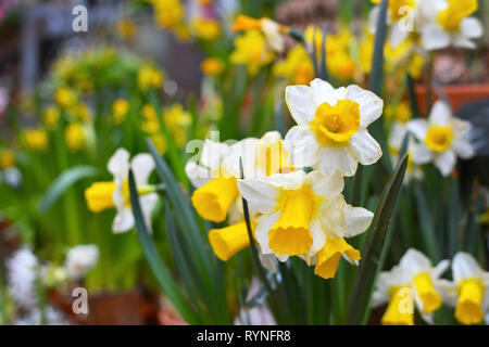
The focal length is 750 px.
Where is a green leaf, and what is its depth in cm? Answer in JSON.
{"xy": [375, 248], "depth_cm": 48.7}
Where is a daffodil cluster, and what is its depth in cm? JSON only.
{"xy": [292, 180], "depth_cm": 44.9}
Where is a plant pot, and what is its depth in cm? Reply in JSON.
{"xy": [111, 308], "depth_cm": 83.5}
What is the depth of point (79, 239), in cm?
101.7
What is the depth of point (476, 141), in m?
0.709
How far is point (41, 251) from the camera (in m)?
1.140
